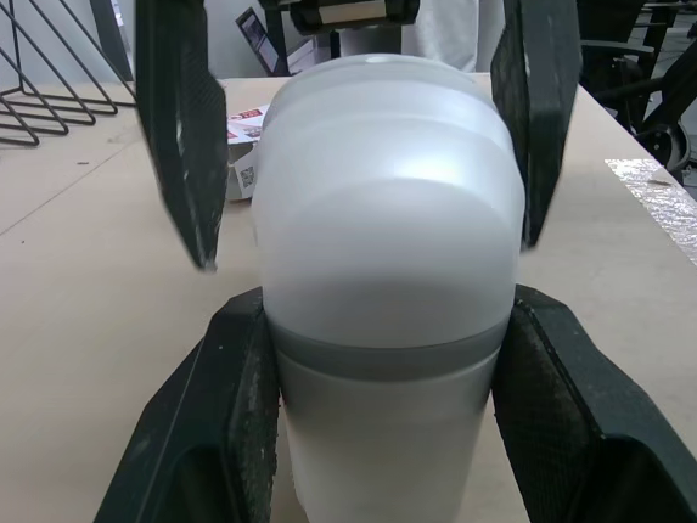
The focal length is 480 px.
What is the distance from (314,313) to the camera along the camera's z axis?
6.8 cm

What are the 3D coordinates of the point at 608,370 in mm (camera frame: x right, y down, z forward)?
(35, 14, 62)

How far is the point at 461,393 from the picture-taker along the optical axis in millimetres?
75

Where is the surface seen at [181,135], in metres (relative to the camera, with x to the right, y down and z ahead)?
(-0.033, -0.025, 0.094)

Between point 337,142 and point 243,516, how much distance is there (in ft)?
0.168

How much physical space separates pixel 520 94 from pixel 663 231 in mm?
198

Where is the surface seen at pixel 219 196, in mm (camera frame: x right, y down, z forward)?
(-29, -15, 110)

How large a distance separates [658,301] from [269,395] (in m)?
0.183

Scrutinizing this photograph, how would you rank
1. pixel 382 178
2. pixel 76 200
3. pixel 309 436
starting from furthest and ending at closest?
pixel 76 200 > pixel 309 436 > pixel 382 178

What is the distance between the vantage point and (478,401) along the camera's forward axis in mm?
81

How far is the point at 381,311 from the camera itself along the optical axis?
0.213ft

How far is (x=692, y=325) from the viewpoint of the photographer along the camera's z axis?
0.179 metres

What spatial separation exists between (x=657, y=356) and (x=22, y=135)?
476 mm

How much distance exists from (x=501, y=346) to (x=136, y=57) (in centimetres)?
8.8

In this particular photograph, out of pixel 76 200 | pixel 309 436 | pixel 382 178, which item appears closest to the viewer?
pixel 382 178

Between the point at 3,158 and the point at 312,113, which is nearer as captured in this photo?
the point at 312,113

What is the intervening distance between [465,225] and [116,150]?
0.371 m

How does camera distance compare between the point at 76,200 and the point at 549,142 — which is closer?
the point at 549,142

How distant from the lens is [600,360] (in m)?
0.064

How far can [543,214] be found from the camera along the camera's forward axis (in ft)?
0.295

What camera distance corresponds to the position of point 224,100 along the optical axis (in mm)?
117

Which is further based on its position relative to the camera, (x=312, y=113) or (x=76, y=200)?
(x=76, y=200)

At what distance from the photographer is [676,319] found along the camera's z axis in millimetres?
182
